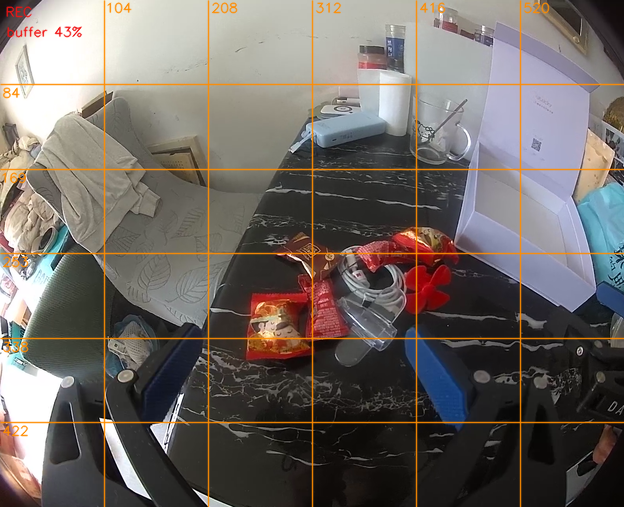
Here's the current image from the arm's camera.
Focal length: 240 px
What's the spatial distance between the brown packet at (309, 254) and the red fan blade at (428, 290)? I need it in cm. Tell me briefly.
I'd say 12.2 centimetres.
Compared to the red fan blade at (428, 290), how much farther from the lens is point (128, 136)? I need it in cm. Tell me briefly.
Roughly 37.4 centimetres farther from the camera.
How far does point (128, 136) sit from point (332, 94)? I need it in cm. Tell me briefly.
Just about 67.8 centimetres.
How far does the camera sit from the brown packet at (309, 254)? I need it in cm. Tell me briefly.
24.8 centimetres, roughly.
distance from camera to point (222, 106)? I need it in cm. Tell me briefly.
I'd estimate 62.2 centimetres.
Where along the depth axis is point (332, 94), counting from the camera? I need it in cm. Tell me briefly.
54.9 centimetres or so.
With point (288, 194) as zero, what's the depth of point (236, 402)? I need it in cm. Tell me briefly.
-15.6 centimetres.
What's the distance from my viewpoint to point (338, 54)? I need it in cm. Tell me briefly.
It's 45.6 centimetres away.
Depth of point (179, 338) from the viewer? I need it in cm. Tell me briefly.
Roughly 8.7 centimetres from the viewpoint.
